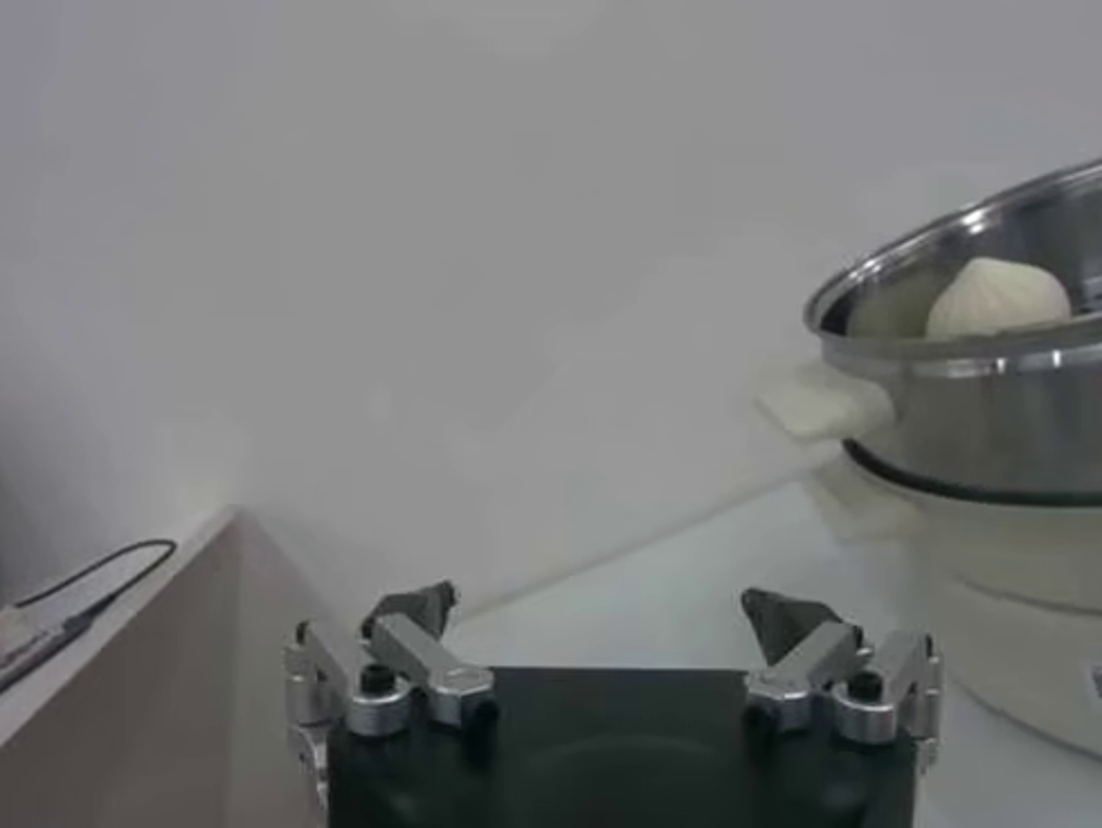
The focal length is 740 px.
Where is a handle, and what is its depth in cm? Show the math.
Position in the image: (826, 403)
Endpoints: (790, 431), (865, 381)
Size in pixels = √((865 - 790)² + (431 - 381)²) = 90 px
Real size ≈ 4.3 cm
Depth = focal length × real size / size in pixels = 740 × 4.3 / 90 = 35.4 cm
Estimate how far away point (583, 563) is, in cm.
73.3
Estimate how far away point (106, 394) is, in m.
0.689
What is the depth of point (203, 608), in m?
0.747
